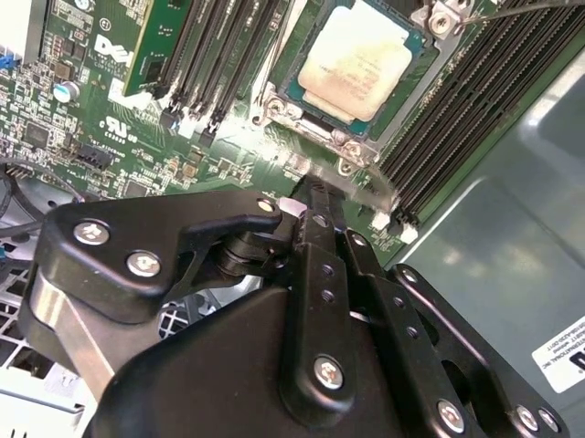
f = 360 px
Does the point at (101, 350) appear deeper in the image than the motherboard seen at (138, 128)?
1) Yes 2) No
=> 2)
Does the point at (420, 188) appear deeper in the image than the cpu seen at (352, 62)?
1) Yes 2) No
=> 1)
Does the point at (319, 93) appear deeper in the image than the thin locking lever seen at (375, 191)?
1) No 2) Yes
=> 1)
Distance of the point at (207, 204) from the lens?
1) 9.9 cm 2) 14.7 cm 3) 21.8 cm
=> 1)
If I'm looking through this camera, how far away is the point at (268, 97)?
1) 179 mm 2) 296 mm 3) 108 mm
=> 1)
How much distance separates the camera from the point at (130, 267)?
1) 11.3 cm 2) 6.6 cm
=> 2)
